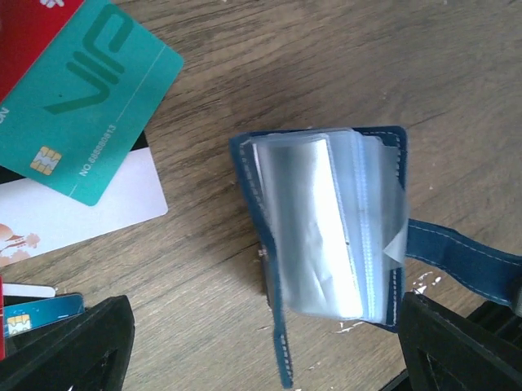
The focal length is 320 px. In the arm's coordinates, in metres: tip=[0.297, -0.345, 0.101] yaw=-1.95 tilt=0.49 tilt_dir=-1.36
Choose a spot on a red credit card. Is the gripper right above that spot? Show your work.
Red credit card: at (31, 24)
Where the gripper would land: (198, 236)
Gap right in the picture ≈ -0.066 m
Gap up in the picture ≈ 0.101 m
Picture right, in the arm's axes = (cos(yaw), sin(yaw)) = (cos(-1.95), sin(-1.95)) = (-0.370, -0.929)
Picture up, in the arm's axes = (-sin(yaw), cos(yaw)) = (0.929, -0.370)
Move = gap right × picture right + gap up × picture up = -0.066 × (-0.370, -0.929) + 0.101 × (0.929, -0.370) = (0.118, 0.024) m
Target = tip + move = (0.297, -0.345) + (0.118, 0.024) = (0.415, -0.321) m
Distance to move = √(0.118² + 0.024²) = 0.120 m
Lined up (within 0.02 m)? 0.120 ≥ 0.02, so no
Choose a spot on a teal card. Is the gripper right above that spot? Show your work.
Teal card: at (75, 116)
Where the gripper would land: (198, 236)
Gap right in the picture ≈ -0.054 m
Gap up in the picture ≈ 0.065 m
Picture right, in the arm's axes = (cos(yaw), sin(yaw)) = (cos(-1.95), sin(-1.95)) = (-0.370, -0.929)
Picture up, in the arm's axes = (-sin(yaw), cos(yaw)) = (0.929, -0.370)
Move = gap right × picture right + gap up × picture up = -0.054 × (-0.370, -0.929) + 0.065 × (0.929, -0.370) = (0.080, 0.026) m
Target = tip + move = (0.297, -0.345) + (0.080, 0.026) = (0.377, -0.319) m
Distance to move = √(0.080² + 0.026²) = 0.084 m
Lined up (within 0.02 m)? 0.084 ≥ 0.02, so no
